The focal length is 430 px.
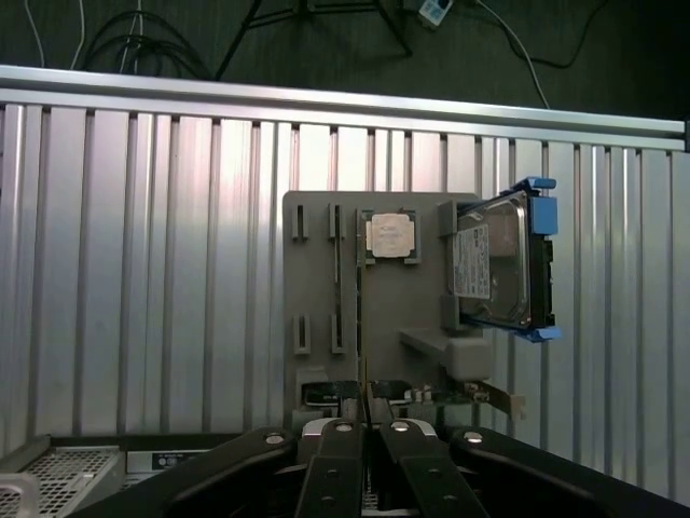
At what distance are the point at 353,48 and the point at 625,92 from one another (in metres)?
0.959

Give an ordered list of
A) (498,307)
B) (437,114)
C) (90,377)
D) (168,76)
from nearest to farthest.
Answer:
(498,307) → (90,377) → (437,114) → (168,76)

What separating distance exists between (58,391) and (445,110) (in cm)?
48.0

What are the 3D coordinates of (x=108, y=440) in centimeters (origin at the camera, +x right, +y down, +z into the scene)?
(-22.1, 16.5, 39.4)

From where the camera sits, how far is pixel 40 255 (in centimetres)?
40.0

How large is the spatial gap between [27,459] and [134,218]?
22.6 cm

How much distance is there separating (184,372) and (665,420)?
21.07 inches

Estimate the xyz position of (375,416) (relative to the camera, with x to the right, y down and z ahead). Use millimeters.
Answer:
(9, 44, 123)

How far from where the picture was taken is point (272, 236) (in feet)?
1.413

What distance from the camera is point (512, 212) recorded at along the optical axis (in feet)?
1.033

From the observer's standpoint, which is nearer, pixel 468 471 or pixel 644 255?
pixel 468 471

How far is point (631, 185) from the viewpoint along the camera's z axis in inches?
19.37

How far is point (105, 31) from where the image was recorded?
1.232 meters

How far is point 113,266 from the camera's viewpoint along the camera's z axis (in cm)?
40.8

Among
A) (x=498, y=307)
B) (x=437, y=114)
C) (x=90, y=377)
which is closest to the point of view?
(x=498, y=307)

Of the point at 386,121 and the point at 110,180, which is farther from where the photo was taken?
the point at 386,121

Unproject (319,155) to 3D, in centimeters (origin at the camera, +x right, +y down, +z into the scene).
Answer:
(-2.5, -11.3, 44.2)

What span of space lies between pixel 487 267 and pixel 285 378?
0.720 ft

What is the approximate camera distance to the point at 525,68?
140.3 centimetres

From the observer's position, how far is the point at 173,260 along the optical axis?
0.416m

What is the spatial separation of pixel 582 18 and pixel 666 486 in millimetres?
1534

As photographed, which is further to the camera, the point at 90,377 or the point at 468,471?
the point at 90,377

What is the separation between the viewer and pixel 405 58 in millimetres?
1340
